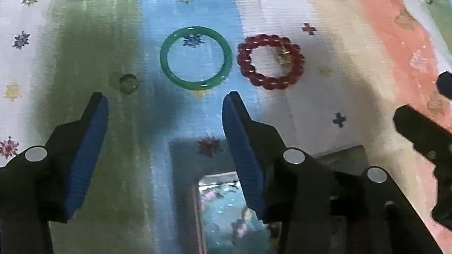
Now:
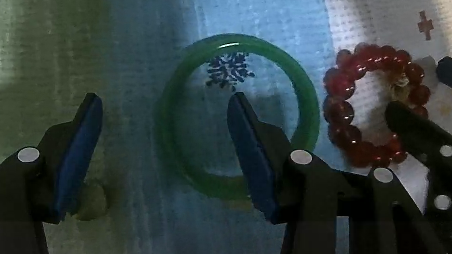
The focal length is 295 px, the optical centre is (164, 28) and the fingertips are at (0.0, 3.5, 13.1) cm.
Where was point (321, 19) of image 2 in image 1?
[237, 22]
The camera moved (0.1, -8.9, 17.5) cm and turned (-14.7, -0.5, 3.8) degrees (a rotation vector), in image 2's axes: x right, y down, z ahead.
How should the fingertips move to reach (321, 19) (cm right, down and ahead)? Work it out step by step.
Match in image 1: (237, 22)
Lens distortion: too large to triangulate
Depth ≈ 13.6 cm
Right of the camera ≈ 8.1 cm
Down from the camera ≈ -0.4 cm
From the fingertips = (right, down, depth) − fingertips = (8.1, -0.4, 13.6) − (0.0, 3.5, 13.1) = (8.1, -3.9, 0.5) cm
Would closing now pinch that exact spot? no
